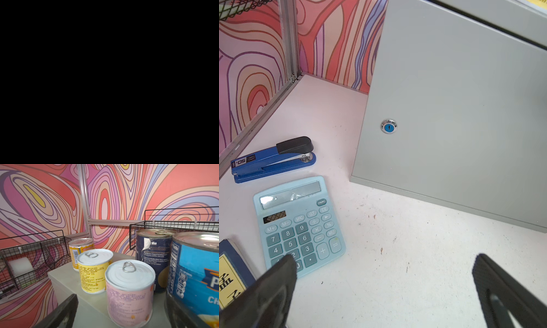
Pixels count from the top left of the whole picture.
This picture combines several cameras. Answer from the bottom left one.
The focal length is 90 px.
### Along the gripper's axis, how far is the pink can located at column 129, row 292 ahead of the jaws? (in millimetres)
12 millimeters

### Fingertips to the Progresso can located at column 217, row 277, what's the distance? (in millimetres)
88 millimeters

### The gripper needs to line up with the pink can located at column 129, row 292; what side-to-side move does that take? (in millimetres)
11 millimeters right

